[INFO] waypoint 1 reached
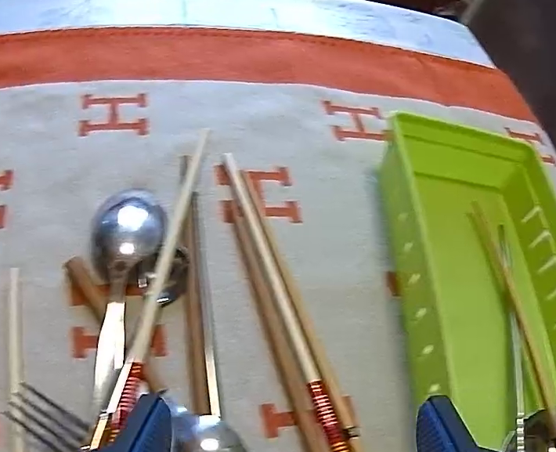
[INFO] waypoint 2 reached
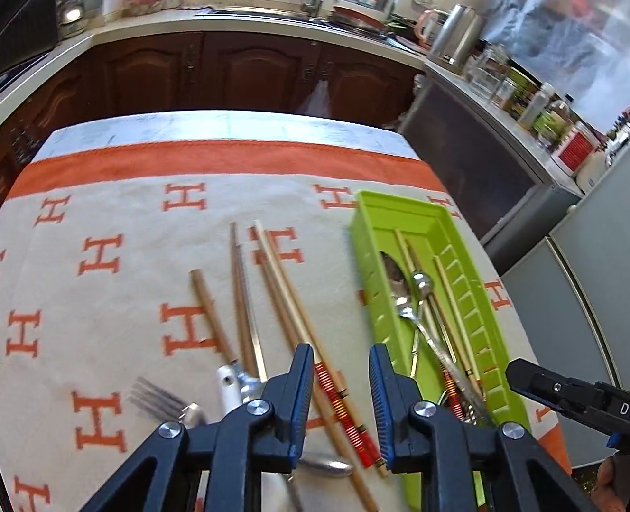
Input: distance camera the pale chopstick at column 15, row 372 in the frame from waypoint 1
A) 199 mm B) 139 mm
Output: A)
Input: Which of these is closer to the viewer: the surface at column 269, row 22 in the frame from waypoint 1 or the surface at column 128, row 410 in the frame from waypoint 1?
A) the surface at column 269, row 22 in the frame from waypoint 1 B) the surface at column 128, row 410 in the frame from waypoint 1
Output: B)
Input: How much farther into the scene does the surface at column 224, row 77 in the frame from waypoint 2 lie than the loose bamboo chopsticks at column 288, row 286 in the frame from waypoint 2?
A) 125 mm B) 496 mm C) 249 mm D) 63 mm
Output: B)
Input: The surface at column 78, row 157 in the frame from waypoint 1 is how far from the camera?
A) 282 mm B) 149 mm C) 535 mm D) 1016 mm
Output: A)
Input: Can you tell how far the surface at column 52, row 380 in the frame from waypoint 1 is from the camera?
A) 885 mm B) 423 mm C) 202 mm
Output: C)
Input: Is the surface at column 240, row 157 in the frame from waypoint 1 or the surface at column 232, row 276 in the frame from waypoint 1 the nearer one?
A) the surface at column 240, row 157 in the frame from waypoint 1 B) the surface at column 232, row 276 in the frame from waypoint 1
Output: B)
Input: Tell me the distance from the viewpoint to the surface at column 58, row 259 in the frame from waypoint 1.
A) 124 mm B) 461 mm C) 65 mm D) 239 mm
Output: D)
